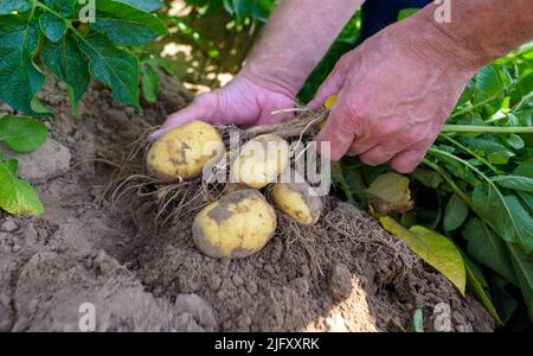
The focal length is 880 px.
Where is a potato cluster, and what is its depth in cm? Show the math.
Location: (242, 196)
Edges: (155, 141), (309, 224)
Apparent span = sqrt((309 - 155)**2 + (224 - 141)**2) = 175 px
Actual span ~ 16.5 cm
Depth = focal length * actual span / apparent span = 880 * 16.5 / 175 = 83.0 cm
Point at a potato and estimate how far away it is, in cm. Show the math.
Location: (235, 226)
Edges: (194, 242), (274, 210)
Apparent span = sqrt((274 - 194)**2 + (242 - 210)**2) = 86 px
Actual span ~ 7.7 cm
Depth = focal length * actual span / apparent span = 880 * 7.7 / 86 = 78.8 cm
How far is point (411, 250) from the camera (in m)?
0.855
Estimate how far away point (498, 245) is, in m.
0.890
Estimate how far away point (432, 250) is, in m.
0.865
